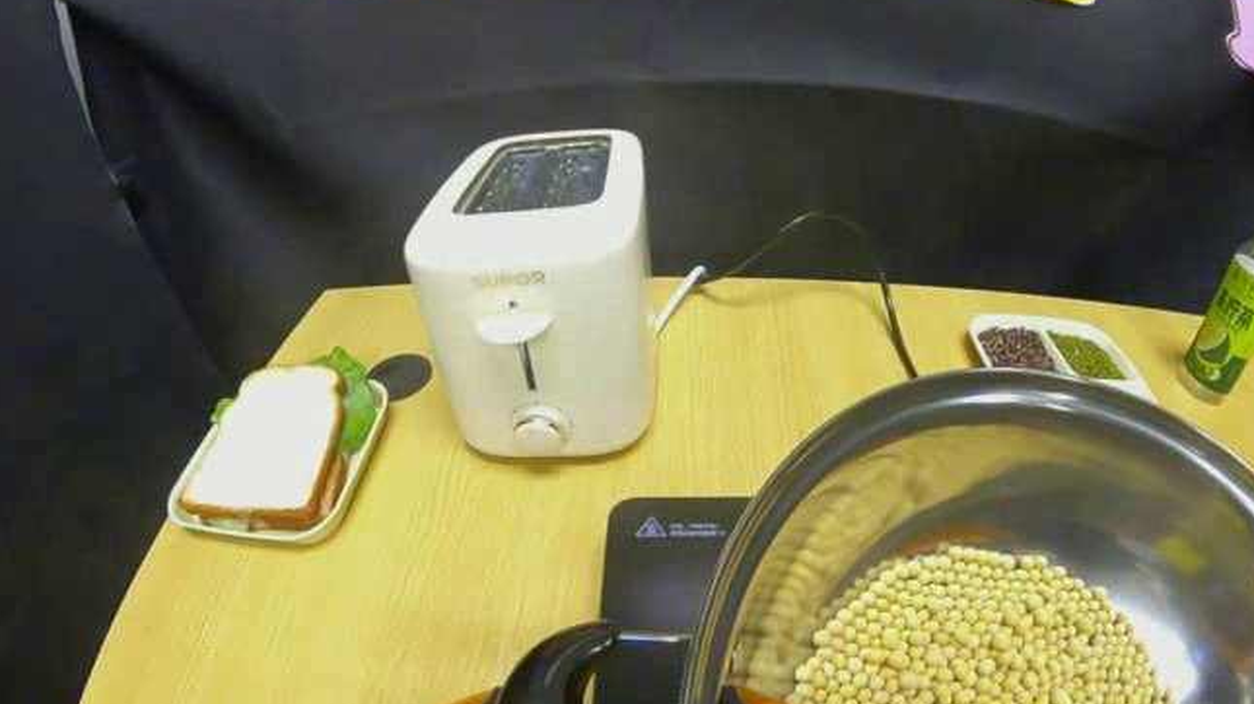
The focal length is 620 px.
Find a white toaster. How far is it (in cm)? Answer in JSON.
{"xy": [537, 288], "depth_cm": 27.8}
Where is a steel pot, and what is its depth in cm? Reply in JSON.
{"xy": [1103, 502], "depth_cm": 19.3}
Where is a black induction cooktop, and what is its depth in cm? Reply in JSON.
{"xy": [663, 561], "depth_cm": 26.3}
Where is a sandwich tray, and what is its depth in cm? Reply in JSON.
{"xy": [278, 454], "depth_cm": 32.5}
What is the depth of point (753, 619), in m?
0.161
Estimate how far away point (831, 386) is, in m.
0.421
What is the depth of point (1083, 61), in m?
0.388
